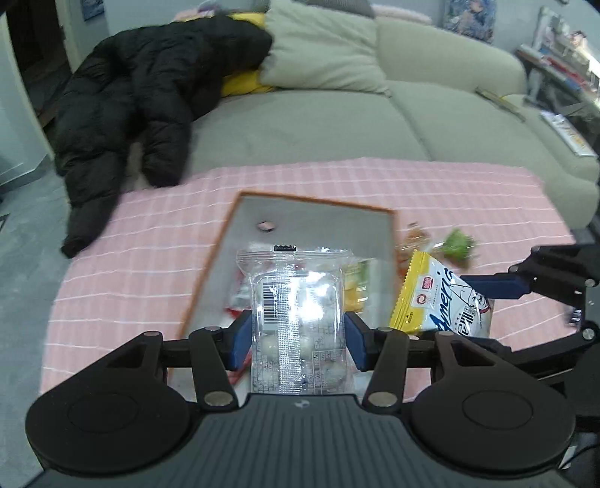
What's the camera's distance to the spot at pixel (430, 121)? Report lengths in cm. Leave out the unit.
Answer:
74.0
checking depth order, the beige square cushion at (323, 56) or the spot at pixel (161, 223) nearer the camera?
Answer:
spot at pixel (161, 223)
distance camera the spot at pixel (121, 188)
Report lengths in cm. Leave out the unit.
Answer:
54.6
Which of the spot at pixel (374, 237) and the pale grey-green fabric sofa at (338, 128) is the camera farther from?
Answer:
pale grey-green fabric sofa at (338, 128)
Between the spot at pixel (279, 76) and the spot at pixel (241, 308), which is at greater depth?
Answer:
spot at pixel (279, 76)
